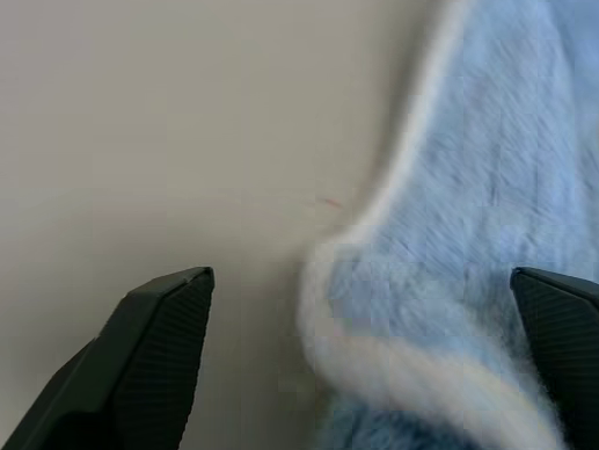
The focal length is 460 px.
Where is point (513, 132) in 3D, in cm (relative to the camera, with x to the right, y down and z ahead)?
(5.5, -2.4, 11.7)

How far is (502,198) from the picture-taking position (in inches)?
4.35

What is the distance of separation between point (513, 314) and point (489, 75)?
6.5cm

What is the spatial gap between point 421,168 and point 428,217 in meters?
0.01

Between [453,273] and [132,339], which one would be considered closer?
[132,339]

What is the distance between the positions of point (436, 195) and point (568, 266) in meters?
0.04

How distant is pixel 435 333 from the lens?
8.3 cm

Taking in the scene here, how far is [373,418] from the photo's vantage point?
73 mm

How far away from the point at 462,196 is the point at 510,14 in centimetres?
5.5

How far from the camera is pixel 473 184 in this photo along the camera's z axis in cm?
11.1

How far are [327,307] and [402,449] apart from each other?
0.091 ft

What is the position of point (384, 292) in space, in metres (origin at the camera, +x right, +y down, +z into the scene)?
(0.017, 0.013, 0.088)

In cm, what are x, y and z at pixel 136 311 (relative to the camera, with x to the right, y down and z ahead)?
(-2.6, 1.4, 7.2)

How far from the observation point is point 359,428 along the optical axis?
7.3cm

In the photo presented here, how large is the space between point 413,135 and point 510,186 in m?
0.03

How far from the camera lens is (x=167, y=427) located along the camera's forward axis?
0.242 feet

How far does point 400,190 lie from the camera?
111 mm

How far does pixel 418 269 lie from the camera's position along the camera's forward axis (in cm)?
9.8

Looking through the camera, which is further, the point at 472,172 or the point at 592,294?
the point at 472,172

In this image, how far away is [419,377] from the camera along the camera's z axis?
0.245 feet

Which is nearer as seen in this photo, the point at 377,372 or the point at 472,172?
the point at 377,372
